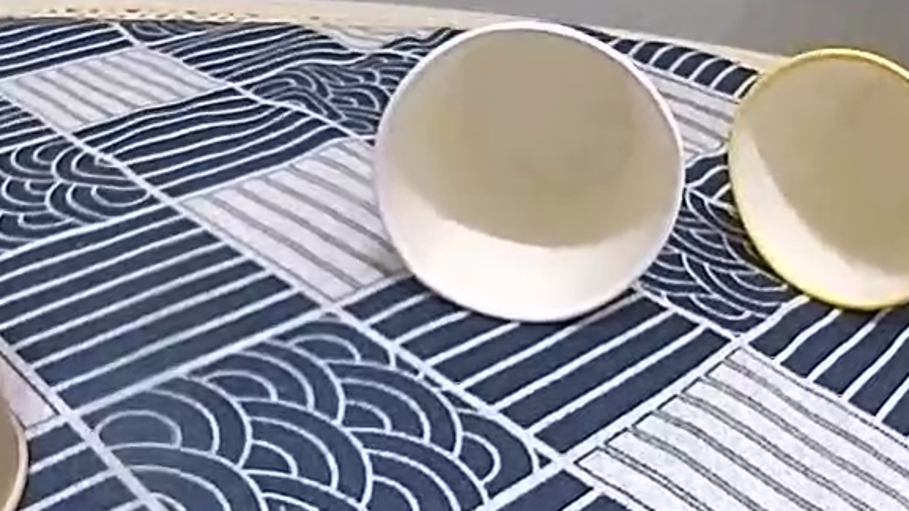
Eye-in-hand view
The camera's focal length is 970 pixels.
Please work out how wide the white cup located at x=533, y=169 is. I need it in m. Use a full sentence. From the image, the width of the white cup located at x=533, y=169 is estimated at 0.075 metres.
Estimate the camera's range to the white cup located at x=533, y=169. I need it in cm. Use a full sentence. The white cup located at x=533, y=169 sits 24.3 centimetres from the camera.
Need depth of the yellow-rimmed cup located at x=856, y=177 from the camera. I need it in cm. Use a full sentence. The depth of the yellow-rimmed cup located at x=856, y=177 is 25.0 centimetres.
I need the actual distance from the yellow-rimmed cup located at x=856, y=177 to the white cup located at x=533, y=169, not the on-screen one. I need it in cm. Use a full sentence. The distance of the yellow-rimmed cup located at x=856, y=177 from the white cup located at x=533, y=169 is about 10.1 centimetres.
